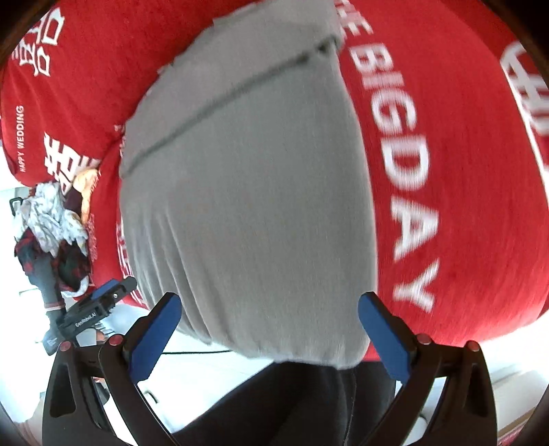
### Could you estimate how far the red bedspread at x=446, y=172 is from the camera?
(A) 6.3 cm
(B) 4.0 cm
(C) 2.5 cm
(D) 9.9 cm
D

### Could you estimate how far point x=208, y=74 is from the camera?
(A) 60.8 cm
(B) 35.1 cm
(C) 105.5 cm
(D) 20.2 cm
D

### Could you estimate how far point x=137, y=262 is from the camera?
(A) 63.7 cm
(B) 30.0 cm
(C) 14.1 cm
B

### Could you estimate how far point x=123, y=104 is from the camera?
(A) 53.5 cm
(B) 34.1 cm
B

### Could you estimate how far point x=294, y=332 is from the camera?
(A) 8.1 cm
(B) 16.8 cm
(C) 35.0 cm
B

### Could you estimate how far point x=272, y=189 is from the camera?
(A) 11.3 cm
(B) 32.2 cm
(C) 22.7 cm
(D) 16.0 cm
D

